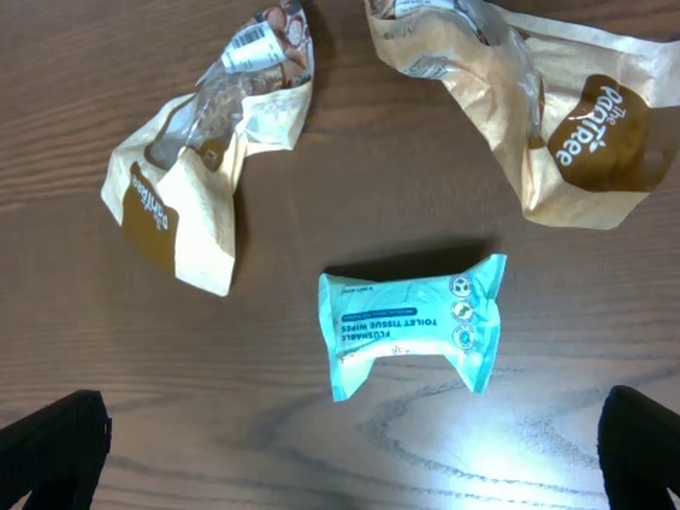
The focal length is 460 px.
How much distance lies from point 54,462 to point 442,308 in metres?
0.229

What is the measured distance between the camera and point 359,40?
329mm

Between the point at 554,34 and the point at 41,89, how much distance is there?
417mm

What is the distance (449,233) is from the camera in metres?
0.318

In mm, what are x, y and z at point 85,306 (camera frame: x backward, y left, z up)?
(-394, 223, -45)

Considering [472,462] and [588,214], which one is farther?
[472,462]

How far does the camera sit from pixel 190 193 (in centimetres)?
30.4

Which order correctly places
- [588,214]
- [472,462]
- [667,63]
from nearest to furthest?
[588,214], [667,63], [472,462]

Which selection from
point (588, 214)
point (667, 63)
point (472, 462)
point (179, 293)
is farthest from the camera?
point (179, 293)

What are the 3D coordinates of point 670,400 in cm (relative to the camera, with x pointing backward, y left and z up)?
(-28.8, -20.4, -9.0)

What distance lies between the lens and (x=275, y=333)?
0.351 m

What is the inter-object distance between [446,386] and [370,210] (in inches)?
5.26

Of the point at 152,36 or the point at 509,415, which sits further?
the point at 152,36

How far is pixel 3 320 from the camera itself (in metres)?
0.417

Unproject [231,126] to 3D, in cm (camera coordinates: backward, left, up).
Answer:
(-32.0, 7.6, 9.0)

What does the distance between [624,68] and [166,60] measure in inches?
12.90

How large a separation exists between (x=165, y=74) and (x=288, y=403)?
280mm

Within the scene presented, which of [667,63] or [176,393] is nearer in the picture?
[667,63]

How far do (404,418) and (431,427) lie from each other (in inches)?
0.76

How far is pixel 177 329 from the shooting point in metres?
0.371

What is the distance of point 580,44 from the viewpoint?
11.31 inches

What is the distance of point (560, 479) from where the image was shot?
1.000ft

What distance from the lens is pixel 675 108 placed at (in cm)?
26.3
